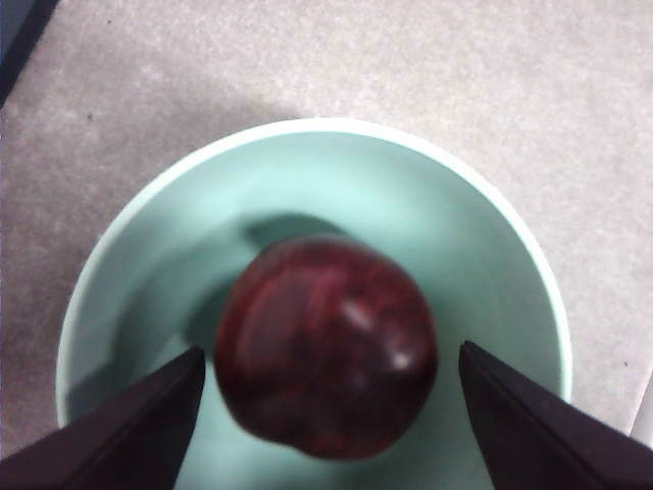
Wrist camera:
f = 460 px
Q: depth from camera for the dark maroon plum
Roughly is fine.
A: It's 4 inches away.
Q: Does a 4 inches opening suffice to grasp the dark maroon plum across its width?
A: yes
